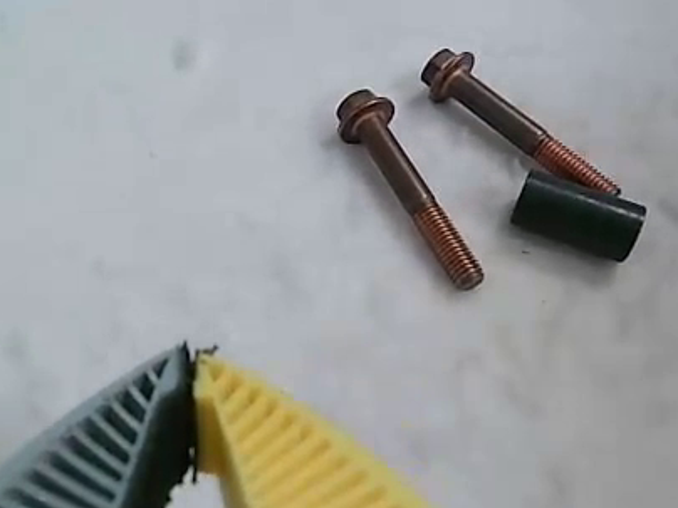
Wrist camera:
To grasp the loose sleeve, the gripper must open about 17 millimeters.
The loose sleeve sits 218 millimeters from the camera.
